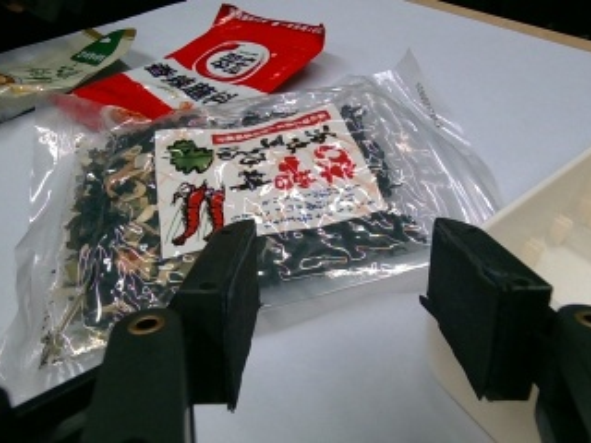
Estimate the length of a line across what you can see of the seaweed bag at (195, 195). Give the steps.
Physical size ≈ 27.6 cm
Endpoints: (18, 255), (433, 116)
Size in pixels = √((433 − 18)² + (255 − 116)²) = 438 px
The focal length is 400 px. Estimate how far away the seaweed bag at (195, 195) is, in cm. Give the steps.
Distance from the camera = focal length × physical size ÷ size in pixels = 400 × 27.6 ÷ 438 = 25.2 cm
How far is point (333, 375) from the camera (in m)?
0.17
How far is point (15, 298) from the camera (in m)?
0.22
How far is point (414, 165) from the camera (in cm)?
24.7
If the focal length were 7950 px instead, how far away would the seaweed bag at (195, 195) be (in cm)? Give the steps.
Distance from the camera = focal length × physical size ÷ size in pixels = 7950 × 27.6 ÷ 438 = 501.0 cm
